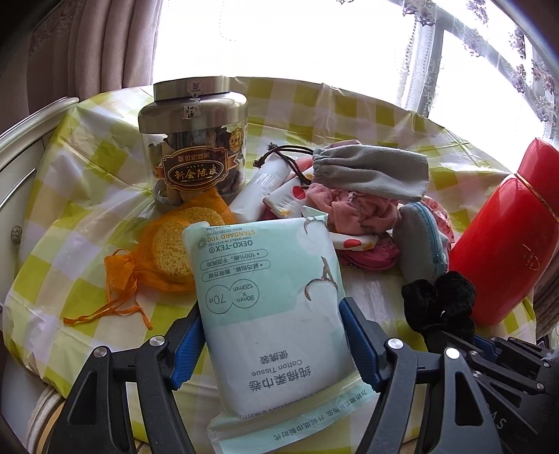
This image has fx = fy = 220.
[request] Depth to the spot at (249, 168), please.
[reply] 0.367 meters
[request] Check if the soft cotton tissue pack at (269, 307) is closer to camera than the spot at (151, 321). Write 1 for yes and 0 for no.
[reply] 1
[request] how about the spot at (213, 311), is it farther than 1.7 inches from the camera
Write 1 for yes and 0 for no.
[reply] 1
